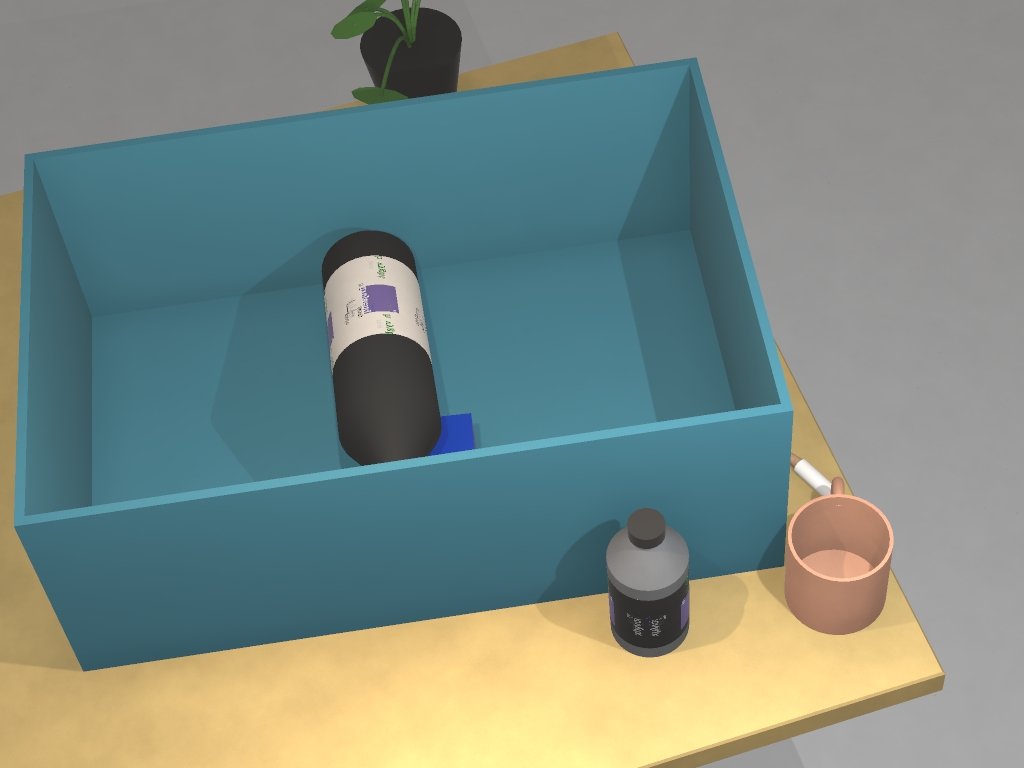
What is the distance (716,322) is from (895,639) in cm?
35.5

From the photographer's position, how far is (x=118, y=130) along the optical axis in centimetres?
320.8

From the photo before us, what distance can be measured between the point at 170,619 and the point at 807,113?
1.754m

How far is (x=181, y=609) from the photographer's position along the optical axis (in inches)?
64.66

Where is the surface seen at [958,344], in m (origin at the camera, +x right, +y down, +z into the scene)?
(0.627, -0.055, 2.820)

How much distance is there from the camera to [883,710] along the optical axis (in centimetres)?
247.8

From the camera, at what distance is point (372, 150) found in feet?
5.942

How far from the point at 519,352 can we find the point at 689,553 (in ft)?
0.970

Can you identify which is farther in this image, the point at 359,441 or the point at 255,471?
the point at 255,471

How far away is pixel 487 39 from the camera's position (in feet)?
10.749

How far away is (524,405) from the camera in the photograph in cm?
183.3

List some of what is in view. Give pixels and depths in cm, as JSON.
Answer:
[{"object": "mug", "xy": [838, 551], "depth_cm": 171.1}]

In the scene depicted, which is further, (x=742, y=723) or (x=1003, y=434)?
(x=1003, y=434)

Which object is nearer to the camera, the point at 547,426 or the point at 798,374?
the point at 547,426

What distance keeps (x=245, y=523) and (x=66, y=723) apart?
0.261 m

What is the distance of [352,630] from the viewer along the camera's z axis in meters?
1.701

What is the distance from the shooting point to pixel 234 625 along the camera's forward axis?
167.1 cm

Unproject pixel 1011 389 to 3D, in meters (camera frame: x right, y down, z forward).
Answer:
(0.687, 0.008, 2.765)
